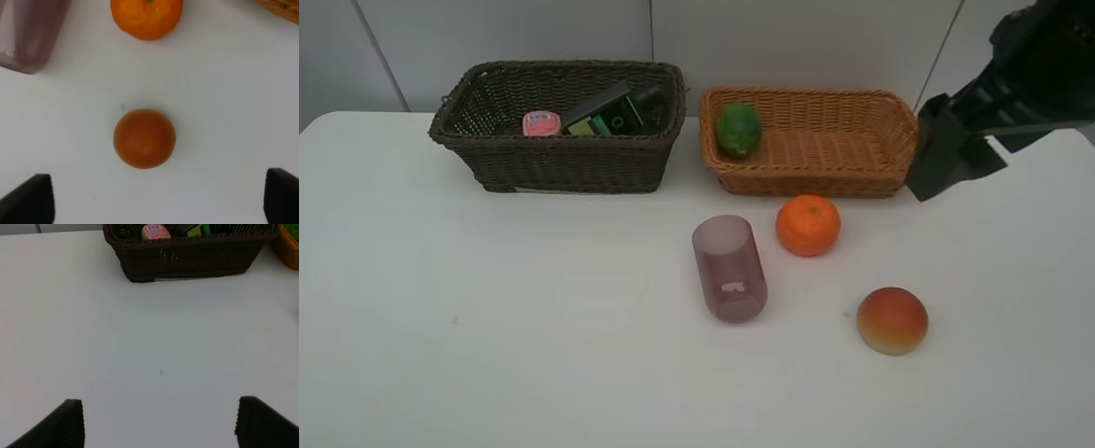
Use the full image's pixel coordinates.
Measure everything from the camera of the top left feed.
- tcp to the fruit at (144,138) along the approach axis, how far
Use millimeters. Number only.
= 149
